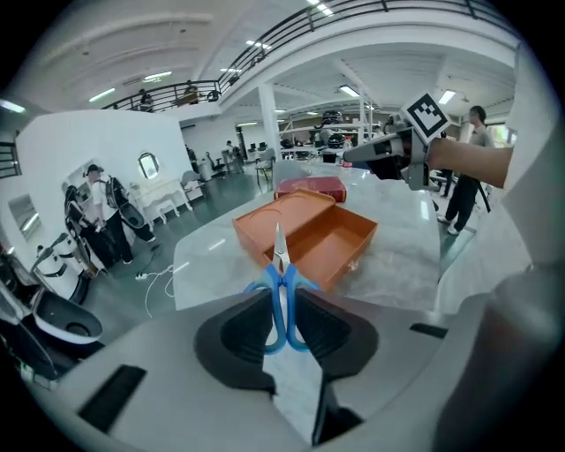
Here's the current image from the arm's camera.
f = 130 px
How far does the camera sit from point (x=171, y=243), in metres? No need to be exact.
1.70 metres.
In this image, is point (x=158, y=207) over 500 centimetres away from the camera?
No.
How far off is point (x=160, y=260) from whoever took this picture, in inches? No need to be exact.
55 inches.
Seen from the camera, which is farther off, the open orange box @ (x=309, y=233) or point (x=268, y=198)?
Point (x=268, y=198).
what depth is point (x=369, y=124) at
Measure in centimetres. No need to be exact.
178 centimetres.
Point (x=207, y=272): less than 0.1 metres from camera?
No.
